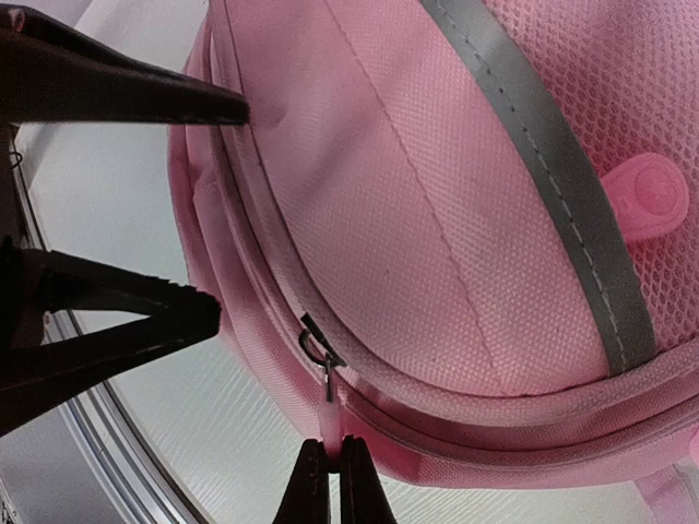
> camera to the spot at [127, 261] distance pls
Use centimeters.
29.1
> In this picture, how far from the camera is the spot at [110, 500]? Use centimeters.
27.0
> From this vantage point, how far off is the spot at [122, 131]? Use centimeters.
31.5
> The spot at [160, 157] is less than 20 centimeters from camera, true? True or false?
False.
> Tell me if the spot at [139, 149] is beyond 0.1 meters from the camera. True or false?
True.
